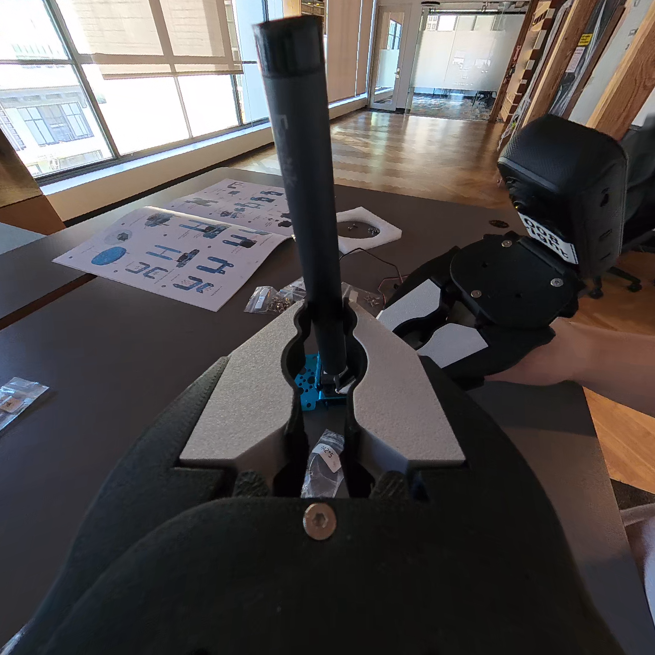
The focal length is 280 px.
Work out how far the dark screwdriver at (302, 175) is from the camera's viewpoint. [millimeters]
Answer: 86 millimeters
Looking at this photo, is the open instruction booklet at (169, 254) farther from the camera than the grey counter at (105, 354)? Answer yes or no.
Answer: Yes
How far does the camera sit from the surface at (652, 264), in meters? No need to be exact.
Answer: 2.45 meters
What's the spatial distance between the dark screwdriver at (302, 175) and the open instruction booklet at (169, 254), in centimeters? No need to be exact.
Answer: 40 centimeters
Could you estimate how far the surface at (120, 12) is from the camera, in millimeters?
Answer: 2810 millimeters
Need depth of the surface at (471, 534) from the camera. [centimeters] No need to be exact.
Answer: 5 centimeters
